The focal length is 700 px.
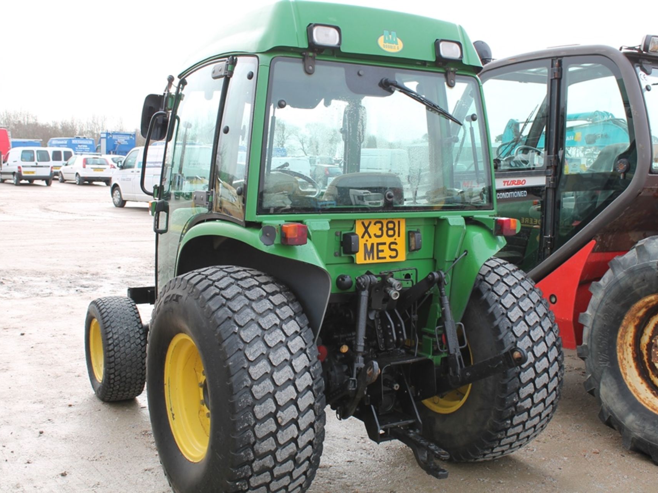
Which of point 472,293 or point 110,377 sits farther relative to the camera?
point 110,377

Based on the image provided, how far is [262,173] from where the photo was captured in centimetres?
322

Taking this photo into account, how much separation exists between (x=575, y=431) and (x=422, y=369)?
58.0 inches

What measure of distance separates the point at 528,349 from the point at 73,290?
21.8 feet

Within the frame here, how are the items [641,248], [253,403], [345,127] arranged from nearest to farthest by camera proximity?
[253,403] < [345,127] < [641,248]

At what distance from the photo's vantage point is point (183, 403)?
3490 mm

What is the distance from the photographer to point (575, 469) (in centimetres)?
397

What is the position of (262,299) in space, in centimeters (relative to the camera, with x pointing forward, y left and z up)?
(304, 29, -23)

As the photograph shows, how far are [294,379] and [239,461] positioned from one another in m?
0.41

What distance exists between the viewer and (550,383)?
11.8ft

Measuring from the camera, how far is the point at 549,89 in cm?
512

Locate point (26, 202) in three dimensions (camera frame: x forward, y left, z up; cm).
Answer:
(2240, 981, 142)

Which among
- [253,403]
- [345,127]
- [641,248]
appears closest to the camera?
[253,403]

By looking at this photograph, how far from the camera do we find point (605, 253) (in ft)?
16.1

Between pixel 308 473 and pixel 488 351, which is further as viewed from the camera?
pixel 488 351

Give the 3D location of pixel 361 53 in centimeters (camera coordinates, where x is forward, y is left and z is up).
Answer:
(341, -16, 95)

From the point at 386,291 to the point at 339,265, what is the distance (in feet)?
0.84

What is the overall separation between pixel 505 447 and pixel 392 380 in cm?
70

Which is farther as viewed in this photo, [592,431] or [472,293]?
[592,431]

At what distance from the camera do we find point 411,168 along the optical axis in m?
3.66

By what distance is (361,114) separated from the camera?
352 centimetres

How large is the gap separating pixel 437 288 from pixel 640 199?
1.92 meters

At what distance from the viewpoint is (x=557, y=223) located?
202 inches
